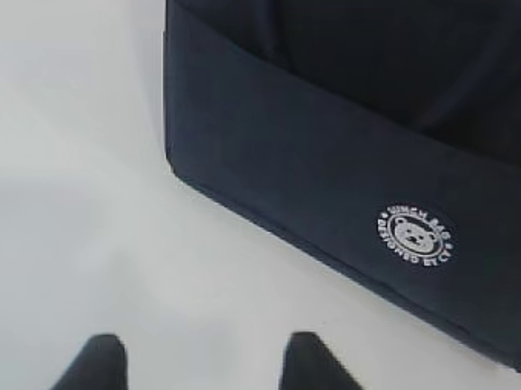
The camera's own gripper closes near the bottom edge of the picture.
the small round white badge at (417, 238) left/right of gripper:
right
end effector to the small round white badge at (417, 238) axial:
19.8 centimeters
